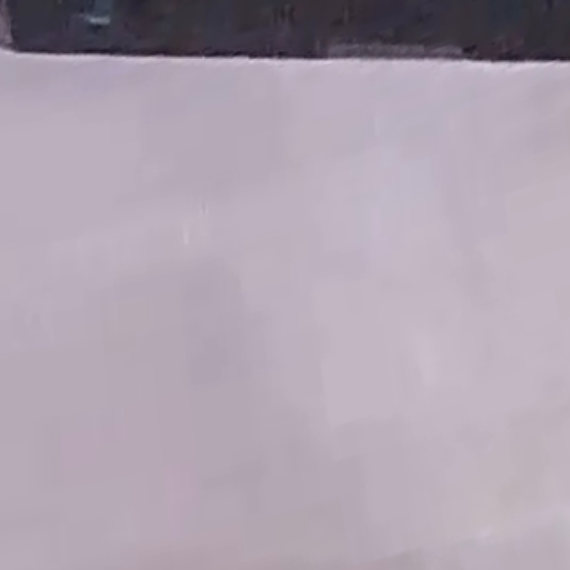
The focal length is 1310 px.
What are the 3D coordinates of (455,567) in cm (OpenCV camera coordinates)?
(3.3, 5.5, 26.5)

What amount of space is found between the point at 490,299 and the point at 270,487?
0.067m

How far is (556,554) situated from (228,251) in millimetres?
96

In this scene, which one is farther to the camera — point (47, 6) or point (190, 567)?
point (47, 6)

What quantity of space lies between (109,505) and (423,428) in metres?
0.067

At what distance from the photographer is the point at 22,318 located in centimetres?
29.5

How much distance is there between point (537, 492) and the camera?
0.273 metres

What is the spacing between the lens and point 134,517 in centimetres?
27.3

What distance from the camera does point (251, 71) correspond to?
1.086 ft

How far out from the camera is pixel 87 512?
0.272m

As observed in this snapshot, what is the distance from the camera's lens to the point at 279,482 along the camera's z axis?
0.274m

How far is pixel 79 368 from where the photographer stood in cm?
29.1

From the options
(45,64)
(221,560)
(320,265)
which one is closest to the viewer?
(221,560)

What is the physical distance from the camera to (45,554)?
26.6cm

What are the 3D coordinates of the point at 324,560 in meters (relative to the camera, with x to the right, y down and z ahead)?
(0.007, 0.054, 0.265)

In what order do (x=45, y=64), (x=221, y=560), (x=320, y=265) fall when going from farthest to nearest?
1. (x=45, y=64)
2. (x=320, y=265)
3. (x=221, y=560)

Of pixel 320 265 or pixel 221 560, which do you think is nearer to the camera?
pixel 221 560

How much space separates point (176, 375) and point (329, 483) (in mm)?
42

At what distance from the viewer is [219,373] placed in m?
0.289

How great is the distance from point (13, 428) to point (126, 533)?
3.5 cm

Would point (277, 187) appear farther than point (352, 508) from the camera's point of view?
Yes

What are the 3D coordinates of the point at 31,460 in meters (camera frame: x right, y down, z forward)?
(-0.054, 0.037, 0.279)

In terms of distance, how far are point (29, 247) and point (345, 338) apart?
0.250 ft
